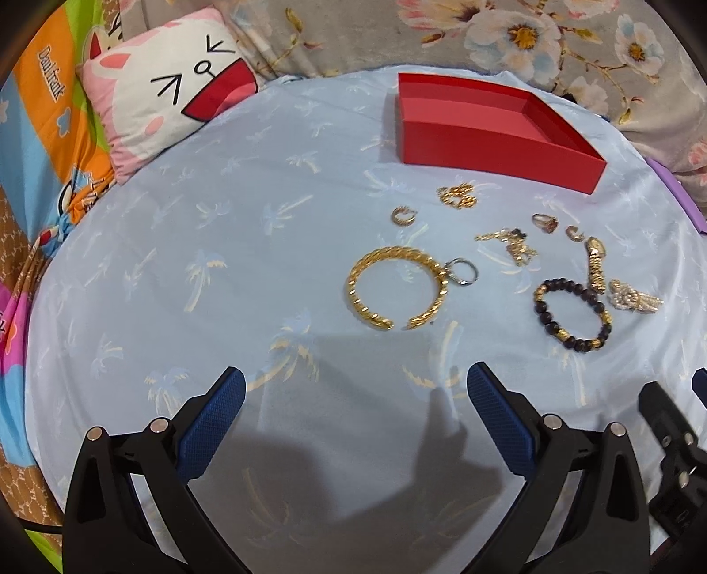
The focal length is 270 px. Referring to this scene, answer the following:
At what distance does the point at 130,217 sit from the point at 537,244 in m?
0.443

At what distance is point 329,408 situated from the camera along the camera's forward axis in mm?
127

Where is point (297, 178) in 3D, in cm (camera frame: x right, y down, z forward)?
(-5.5, -10.5, 24.5)

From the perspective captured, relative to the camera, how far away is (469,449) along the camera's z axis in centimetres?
10.7

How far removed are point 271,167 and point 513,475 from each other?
327 mm

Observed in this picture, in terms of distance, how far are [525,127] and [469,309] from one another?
0.361 meters

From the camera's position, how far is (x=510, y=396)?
78mm

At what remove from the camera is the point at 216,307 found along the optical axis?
0.167 metres

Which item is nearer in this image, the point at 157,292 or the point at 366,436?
the point at 366,436

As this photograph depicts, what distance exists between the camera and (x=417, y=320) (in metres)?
0.149

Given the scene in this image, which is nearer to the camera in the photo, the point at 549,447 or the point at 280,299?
the point at 549,447

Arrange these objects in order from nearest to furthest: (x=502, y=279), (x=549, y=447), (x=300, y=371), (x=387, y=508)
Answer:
(x=549, y=447)
(x=387, y=508)
(x=300, y=371)
(x=502, y=279)

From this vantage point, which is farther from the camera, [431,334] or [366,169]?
[366,169]

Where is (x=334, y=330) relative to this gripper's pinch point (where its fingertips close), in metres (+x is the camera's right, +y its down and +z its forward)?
(-0.010, -0.010, 0.022)

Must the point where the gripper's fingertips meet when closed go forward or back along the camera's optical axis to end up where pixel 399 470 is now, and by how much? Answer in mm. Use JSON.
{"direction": "back", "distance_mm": 24}

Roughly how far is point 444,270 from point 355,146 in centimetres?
19.0

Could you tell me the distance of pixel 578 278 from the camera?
156 mm

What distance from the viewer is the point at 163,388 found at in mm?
134

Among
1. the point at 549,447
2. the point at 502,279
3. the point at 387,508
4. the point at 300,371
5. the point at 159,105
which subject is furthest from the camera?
the point at 159,105

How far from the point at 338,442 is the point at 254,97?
560 mm

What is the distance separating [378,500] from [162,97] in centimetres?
59.6

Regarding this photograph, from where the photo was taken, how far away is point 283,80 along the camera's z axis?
0.483 metres

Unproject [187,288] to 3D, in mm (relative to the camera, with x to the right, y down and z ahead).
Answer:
(-125, 1, 178)

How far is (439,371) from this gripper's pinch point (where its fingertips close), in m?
0.046

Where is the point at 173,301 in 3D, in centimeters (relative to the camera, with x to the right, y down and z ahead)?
(-13.5, 1.1, 17.2)

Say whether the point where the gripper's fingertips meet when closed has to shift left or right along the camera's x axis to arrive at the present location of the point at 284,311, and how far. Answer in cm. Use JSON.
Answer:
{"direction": "left", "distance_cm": 4.2}

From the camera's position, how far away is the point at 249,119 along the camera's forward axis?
37.6 centimetres
